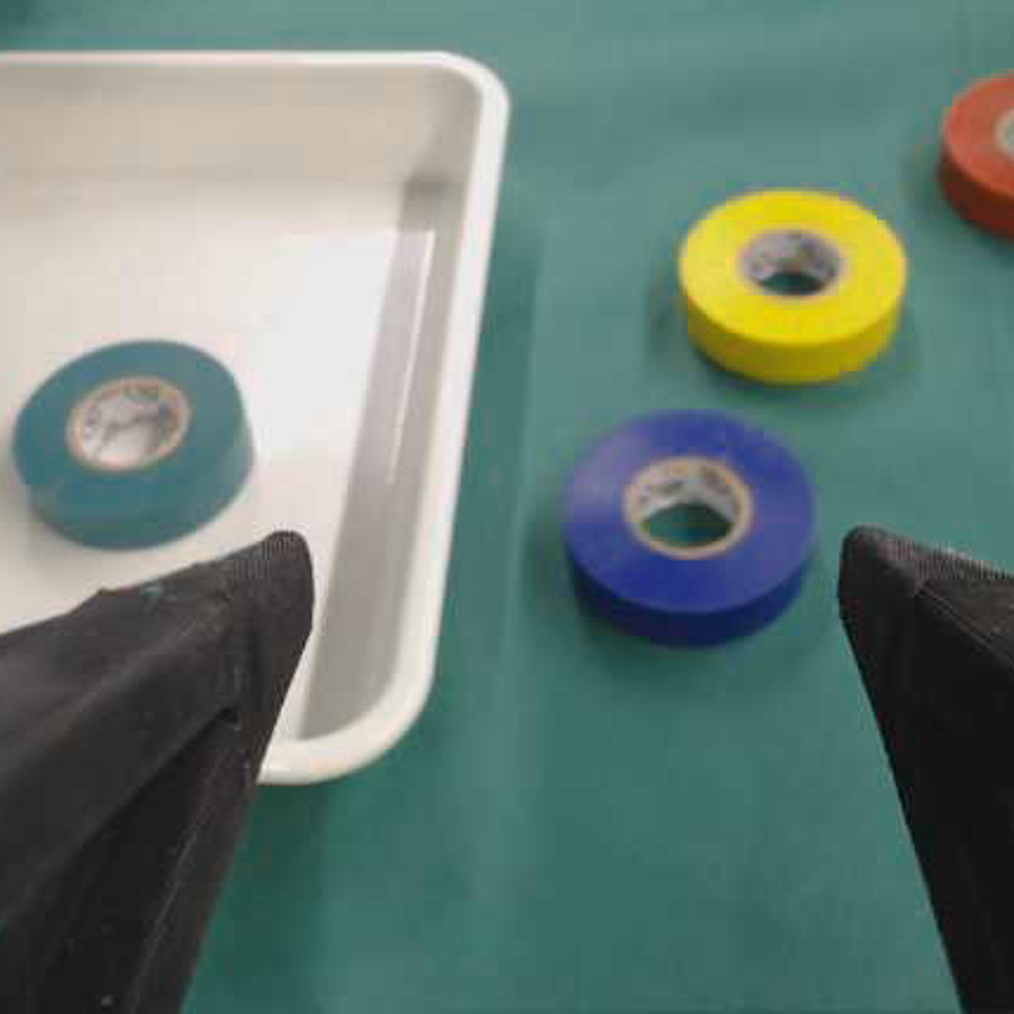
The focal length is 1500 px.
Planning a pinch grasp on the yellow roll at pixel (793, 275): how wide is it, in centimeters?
Approximately 7.3 cm
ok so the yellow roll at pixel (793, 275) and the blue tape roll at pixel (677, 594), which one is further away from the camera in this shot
The yellow roll
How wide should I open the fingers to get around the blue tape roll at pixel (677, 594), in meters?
Approximately 0.073 m
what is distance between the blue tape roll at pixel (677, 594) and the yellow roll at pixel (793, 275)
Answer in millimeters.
Approximately 152 mm
